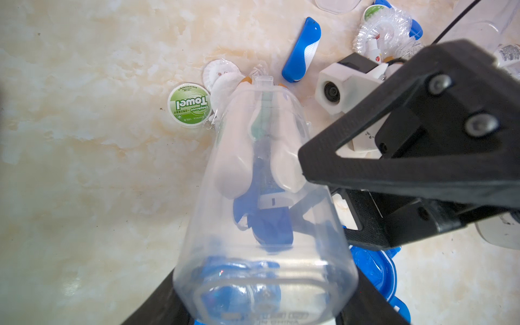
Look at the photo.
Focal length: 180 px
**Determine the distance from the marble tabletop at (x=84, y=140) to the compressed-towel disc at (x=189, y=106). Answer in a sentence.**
They're about 103 mm apart.

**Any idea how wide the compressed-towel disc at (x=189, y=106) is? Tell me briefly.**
45 mm wide.

